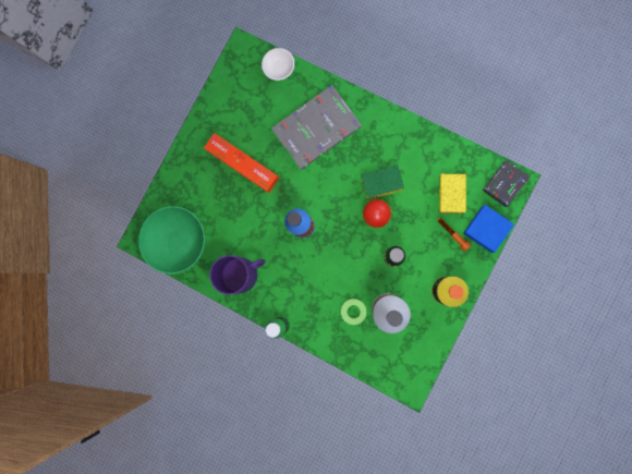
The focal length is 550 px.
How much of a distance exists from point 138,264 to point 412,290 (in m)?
1.31

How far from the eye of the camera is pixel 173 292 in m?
2.21

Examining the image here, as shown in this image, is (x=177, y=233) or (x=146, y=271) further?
(x=146, y=271)

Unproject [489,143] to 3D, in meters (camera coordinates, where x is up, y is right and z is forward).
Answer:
(0.366, 0.678, 2.153)

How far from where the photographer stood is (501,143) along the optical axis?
2149 millimetres

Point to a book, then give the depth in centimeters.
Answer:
[316, 126], 136.4 centimeters

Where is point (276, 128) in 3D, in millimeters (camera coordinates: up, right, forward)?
(271, -99, 1373)

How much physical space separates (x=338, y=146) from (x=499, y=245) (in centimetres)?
45.4

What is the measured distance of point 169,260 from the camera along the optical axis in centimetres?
137.3

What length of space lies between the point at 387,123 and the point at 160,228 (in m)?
0.62

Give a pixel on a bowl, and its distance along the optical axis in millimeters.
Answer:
(278,63), 1398 millimeters

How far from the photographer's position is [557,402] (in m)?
2.06

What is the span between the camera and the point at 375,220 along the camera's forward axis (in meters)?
1.29

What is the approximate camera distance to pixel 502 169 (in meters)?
1.31

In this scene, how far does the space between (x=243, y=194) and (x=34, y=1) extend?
4.249 ft

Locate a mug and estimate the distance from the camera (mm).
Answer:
(234,274), 1368 mm

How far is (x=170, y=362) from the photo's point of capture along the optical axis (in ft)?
7.20

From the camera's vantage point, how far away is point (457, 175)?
4.302ft

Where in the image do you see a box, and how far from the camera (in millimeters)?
(241,162), 1351 millimeters

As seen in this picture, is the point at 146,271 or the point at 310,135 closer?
the point at 310,135

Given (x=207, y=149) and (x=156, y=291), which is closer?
(x=207, y=149)
